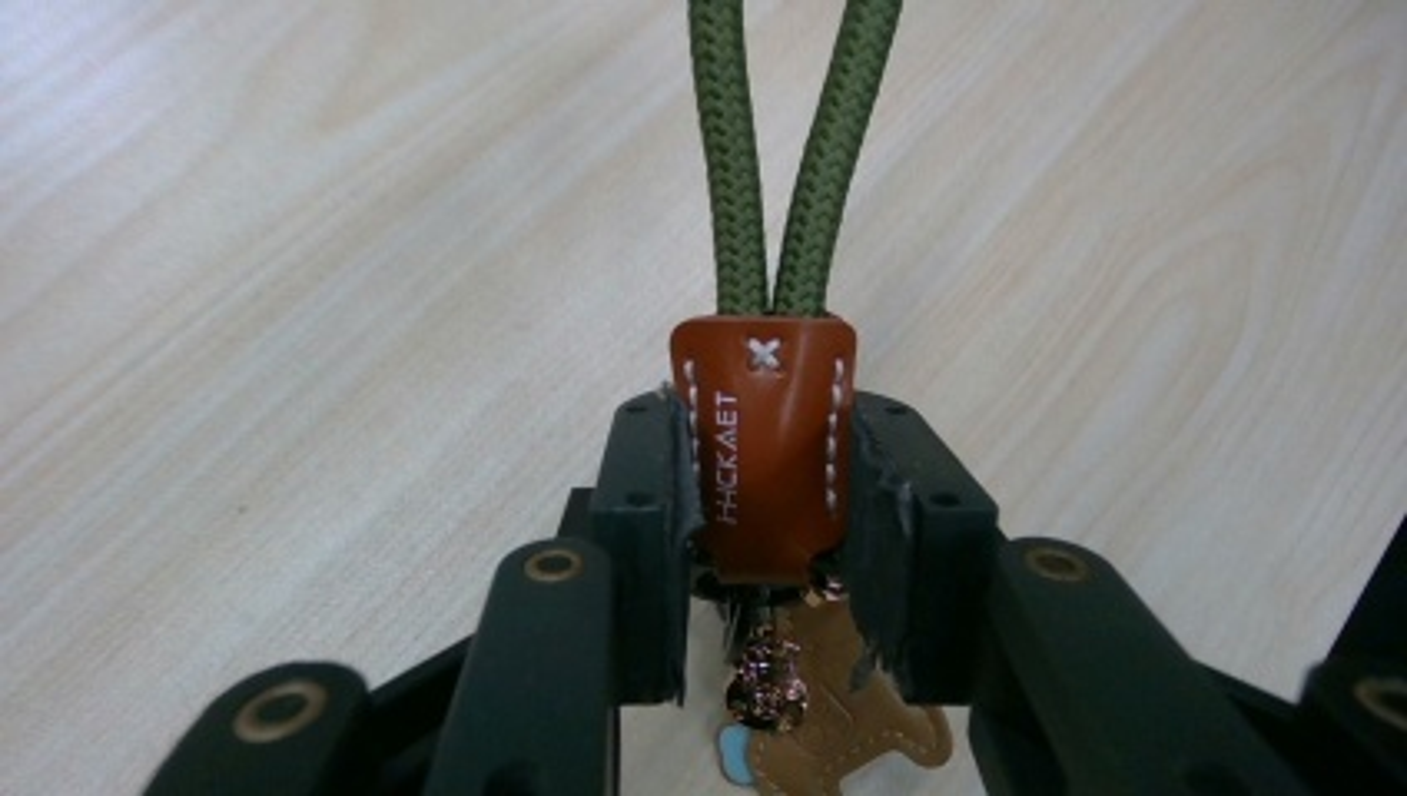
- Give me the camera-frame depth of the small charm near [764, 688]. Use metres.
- 0.108m
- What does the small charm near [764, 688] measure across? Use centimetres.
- 1.1cm
